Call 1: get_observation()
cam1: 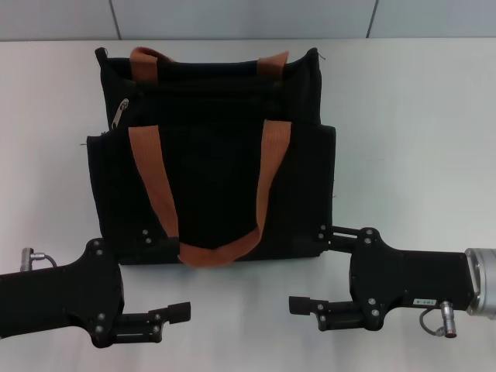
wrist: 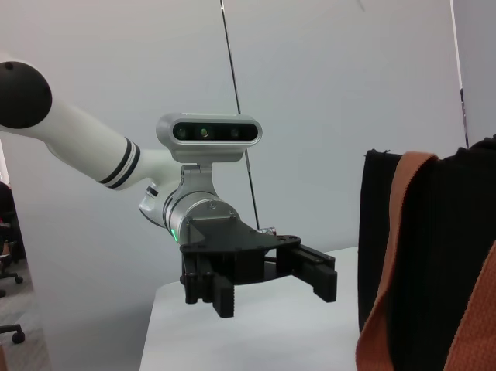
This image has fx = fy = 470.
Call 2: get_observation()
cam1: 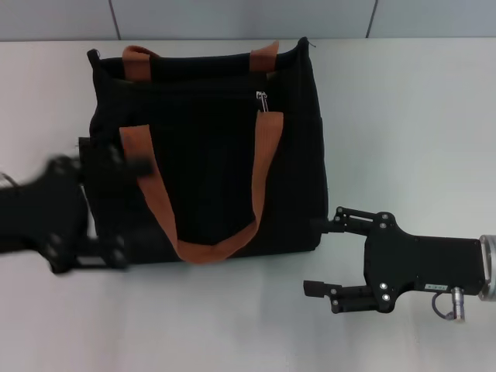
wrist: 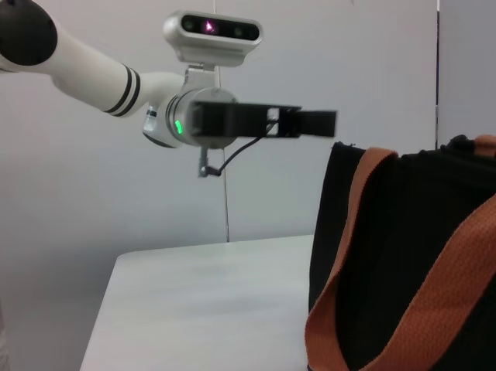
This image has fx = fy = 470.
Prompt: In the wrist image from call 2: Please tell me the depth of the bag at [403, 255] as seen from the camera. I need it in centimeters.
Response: Looks like 30.2cm.

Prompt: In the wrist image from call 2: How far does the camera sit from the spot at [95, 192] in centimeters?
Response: Depth: 82.9cm.

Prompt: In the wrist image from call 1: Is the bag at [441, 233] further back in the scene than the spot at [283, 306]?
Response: Nope

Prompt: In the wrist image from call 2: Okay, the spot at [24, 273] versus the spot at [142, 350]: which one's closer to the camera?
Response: The nearer one is the spot at [142, 350].

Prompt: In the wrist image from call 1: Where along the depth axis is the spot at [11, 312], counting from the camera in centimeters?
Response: Roughly 318.8cm from the viewpoint.

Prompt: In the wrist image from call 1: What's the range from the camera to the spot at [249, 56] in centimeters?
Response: It's about 82.5cm away.

